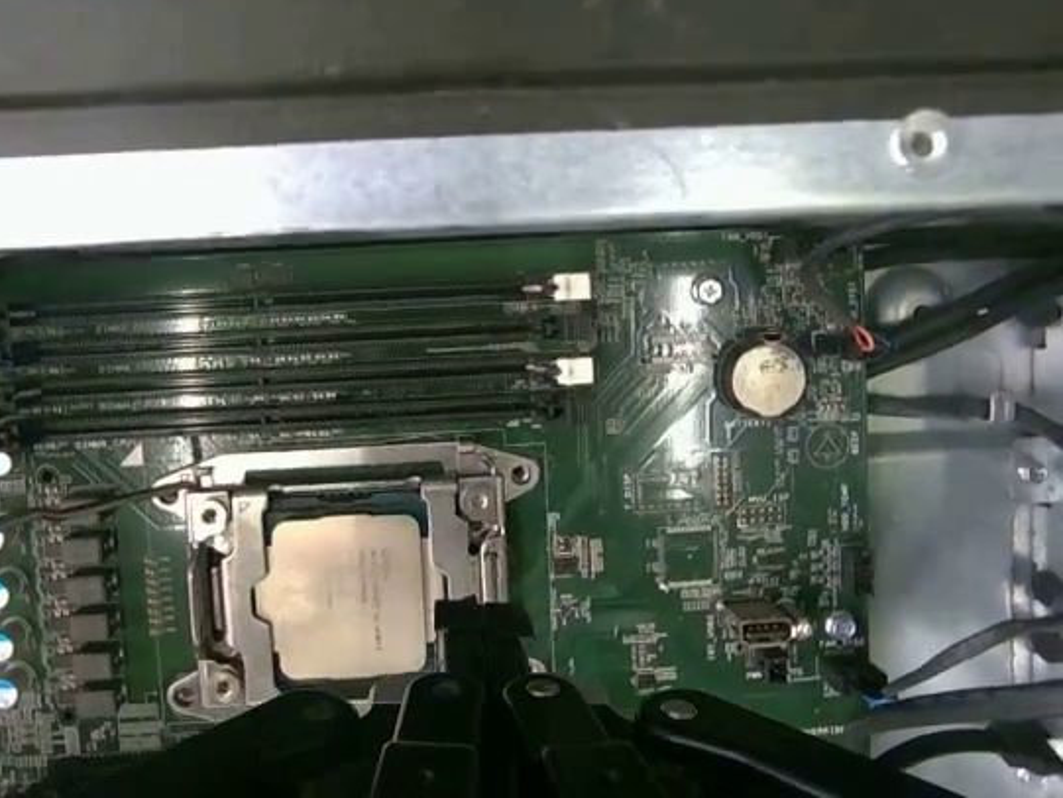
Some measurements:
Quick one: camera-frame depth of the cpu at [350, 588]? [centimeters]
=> About 20.4cm.
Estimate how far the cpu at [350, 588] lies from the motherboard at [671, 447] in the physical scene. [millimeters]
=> About 95mm.
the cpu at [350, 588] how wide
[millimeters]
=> About 45mm.
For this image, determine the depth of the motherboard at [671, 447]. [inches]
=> About 8.4in.
